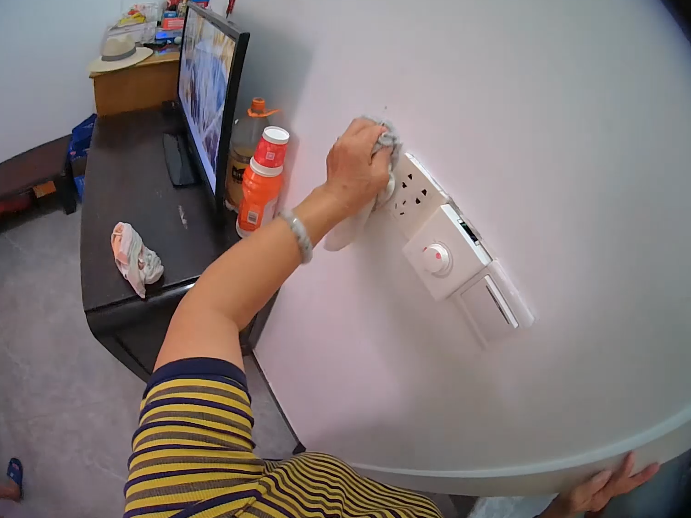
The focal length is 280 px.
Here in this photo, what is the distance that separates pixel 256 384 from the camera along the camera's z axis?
1219mm

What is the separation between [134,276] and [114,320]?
11.1cm

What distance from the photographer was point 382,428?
540 millimetres

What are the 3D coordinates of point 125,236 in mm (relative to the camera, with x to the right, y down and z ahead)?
(-495, -56, 500)

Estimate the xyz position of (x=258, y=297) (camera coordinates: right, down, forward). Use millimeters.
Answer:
(-89, 39, 278)

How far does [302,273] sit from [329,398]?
350 mm

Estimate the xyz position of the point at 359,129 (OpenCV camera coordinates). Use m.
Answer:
(0.020, -0.160, 0.324)

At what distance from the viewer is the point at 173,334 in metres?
0.220

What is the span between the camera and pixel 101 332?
439 millimetres

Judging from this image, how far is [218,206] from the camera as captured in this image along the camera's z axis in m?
0.617

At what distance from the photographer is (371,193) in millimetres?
334

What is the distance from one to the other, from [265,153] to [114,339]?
53.3 centimetres

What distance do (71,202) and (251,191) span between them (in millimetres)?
1340

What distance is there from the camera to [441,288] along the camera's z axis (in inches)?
13.09

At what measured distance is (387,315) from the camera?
0.447 metres

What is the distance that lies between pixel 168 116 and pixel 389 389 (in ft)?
3.989

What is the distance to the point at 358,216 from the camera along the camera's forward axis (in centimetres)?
40.2
